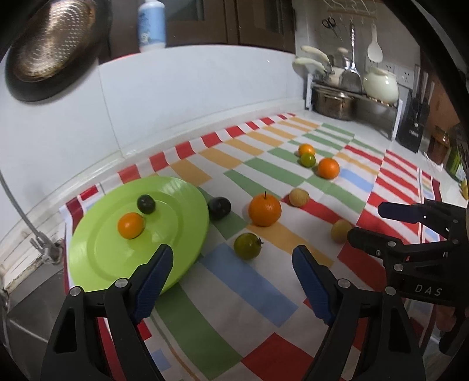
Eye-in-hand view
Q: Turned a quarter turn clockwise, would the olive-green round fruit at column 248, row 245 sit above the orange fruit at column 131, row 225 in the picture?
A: no
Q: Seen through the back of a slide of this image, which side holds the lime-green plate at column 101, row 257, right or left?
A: right
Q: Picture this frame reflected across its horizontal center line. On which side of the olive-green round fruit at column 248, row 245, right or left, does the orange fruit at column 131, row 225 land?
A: left
